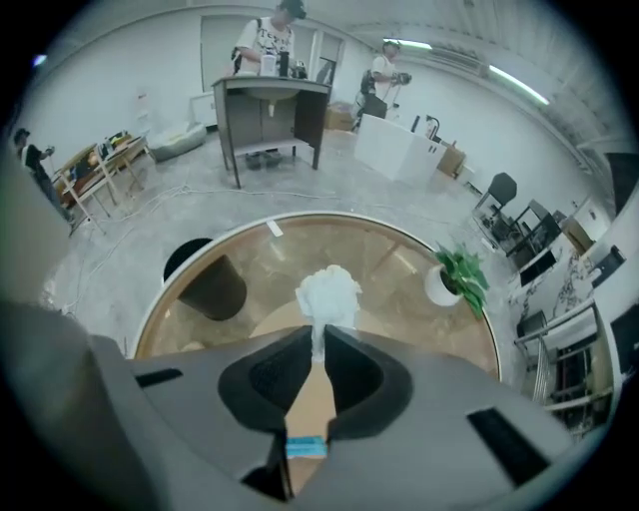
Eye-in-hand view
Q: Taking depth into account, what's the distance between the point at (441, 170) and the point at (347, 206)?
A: 3.4 m.
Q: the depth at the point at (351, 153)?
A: 1.8 m.
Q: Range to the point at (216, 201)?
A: 0.9 m.
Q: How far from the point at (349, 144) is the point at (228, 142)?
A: 2.0 m.
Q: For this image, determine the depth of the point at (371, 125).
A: 1.3 m.
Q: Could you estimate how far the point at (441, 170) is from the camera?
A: 2.6 m.
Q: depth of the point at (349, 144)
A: 2.1 m.
